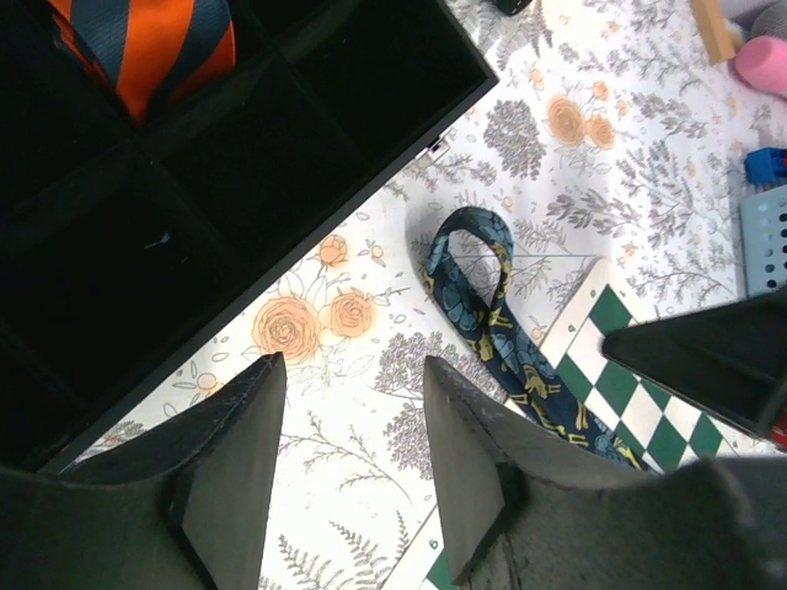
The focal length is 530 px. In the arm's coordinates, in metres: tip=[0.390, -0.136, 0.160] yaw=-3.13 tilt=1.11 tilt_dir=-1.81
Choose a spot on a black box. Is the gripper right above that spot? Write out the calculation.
Black box: at (63, 239)
Spot straight below the gripper: (227, 380)
Offset right in the picture ≈ -0.081 m
Offset up in the picture ≈ 0.057 m
Picture right, in the arm's axes = (cos(yaw), sin(yaw)) = (cos(-3.13), sin(-3.13)) = (-1.000, -0.012)
Picture up, in the arm's axes = (-sin(yaw), cos(yaw)) = (0.012, -1.000)
Move = offset right × picture right + offset up × picture up = -0.081 × (-1.000, -0.012) + 0.057 × (0.012, -1.000) = (0.082, -0.056) m
Goal = tip + move = (0.390, -0.136) + (0.082, -0.056) = (0.472, -0.192) m
Length of the move = √(0.082² + (-0.056)²) = 0.099 m
Lined up (within 0.02 m)? 0.099 ≥ 0.02, so no
